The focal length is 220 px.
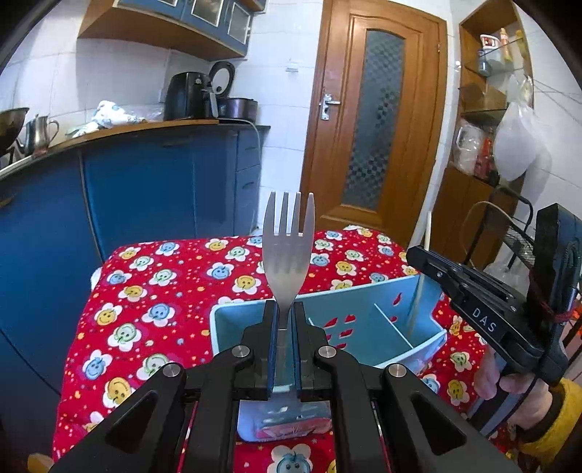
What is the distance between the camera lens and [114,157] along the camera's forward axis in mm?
419

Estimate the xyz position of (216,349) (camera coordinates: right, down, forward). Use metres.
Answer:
(-0.034, 0.048, 0.098)

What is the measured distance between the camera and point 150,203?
1.999 feet

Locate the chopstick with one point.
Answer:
(428, 233)

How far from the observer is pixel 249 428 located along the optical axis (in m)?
0.109

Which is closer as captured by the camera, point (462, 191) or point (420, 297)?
point (420, 297)

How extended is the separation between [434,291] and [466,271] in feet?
0.128

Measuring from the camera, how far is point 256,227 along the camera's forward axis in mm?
1730

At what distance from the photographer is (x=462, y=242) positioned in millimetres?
852

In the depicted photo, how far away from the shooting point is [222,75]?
1.088 metres

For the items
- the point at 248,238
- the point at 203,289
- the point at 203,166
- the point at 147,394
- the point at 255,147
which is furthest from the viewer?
the point at 255,147

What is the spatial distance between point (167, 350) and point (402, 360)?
210mm

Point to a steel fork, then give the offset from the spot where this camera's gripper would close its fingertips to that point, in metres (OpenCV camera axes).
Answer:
(288, 240), offset (0.002, -0.040, -0.005)

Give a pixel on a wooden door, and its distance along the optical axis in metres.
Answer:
(371, 120), 1.161 metres

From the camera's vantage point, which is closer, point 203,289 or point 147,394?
point 147,394

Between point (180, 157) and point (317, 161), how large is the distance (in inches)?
36.37

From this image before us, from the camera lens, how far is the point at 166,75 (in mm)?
872

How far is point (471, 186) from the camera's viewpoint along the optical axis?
79.4cm

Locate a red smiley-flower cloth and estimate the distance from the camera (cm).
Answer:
[153, 287], 26.3 cm

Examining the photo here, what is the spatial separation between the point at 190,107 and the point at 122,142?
583 millimetres

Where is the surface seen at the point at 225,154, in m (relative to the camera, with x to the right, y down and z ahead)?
(-0.292, -0.456, 0.983)

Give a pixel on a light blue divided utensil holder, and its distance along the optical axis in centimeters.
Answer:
(367, 324), 17.9 centimeters
